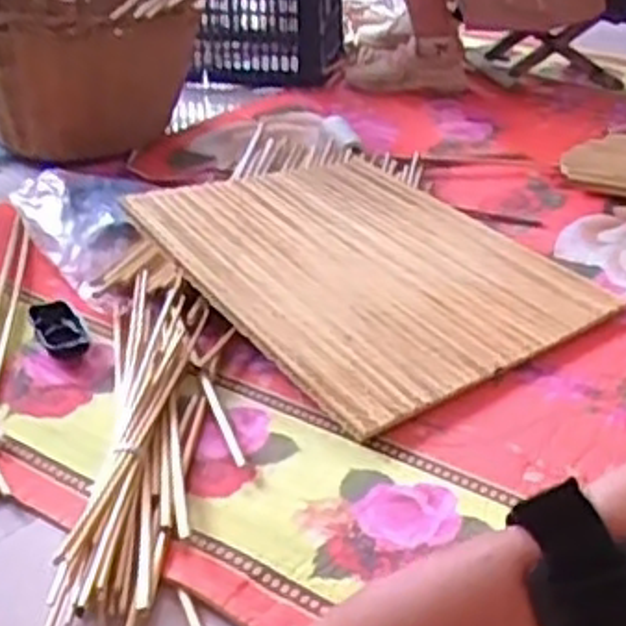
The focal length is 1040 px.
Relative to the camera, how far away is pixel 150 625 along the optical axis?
2.774 feet

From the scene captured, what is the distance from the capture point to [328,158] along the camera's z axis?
1.55 metres

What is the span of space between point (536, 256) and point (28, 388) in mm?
650

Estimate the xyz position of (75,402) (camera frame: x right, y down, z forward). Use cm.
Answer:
(-25.2, 9.5, 111.2)

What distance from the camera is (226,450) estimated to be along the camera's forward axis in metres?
1.04

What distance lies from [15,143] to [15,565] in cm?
94.6

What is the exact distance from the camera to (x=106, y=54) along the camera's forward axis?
60.16 inches

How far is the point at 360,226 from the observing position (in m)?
1.34

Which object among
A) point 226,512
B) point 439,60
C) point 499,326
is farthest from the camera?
point 439,60

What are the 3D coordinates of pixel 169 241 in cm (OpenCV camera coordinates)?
(-17.1, -8.5, 125.2)

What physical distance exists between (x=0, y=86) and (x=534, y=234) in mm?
829

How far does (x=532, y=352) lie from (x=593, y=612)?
88.9 centimetres

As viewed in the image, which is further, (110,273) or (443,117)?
(443,117)

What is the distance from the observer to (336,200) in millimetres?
1399

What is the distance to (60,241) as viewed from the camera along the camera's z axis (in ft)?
4.39

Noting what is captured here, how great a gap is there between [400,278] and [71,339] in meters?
0.39

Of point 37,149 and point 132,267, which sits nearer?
point 132,267

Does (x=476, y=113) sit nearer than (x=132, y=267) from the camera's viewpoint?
No

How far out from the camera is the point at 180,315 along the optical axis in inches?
48.38

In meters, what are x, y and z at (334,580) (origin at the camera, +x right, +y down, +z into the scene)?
(0.018, 0.230, 0.893)

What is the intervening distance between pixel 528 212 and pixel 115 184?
1.934 feet

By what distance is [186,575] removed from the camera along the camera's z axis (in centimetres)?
89.2

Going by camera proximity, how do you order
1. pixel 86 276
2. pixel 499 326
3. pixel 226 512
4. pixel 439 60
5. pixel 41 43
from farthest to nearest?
pixel 439 60, pixel 41 43, pixel 86 276, pixel 499 326, pixel 226 512
